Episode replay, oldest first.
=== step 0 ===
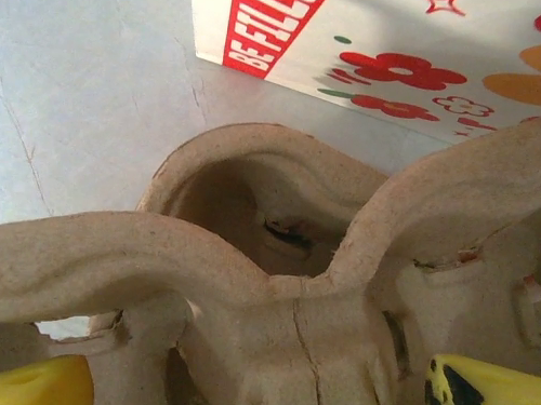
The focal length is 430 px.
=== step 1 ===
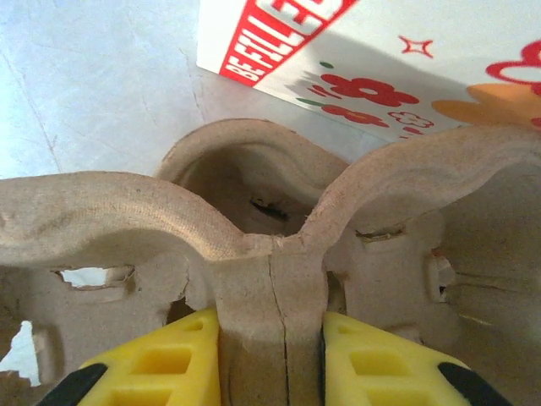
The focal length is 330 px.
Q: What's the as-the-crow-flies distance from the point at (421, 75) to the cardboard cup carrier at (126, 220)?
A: 84 mm
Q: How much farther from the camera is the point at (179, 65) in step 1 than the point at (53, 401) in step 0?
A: 105 mm
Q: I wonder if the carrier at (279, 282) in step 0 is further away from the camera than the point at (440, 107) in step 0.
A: no
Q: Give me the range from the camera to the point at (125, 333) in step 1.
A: 105 mm
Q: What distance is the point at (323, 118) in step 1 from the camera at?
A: 204 mm
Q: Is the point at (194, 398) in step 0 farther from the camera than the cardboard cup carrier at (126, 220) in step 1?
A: yes
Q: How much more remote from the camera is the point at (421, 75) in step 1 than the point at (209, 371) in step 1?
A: 26 mm
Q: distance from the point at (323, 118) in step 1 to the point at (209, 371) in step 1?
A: 170 mm
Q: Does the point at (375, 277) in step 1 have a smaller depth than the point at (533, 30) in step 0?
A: no
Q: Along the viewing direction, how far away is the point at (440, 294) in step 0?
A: 130 mm
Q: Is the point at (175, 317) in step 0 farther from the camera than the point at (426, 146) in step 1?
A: yes
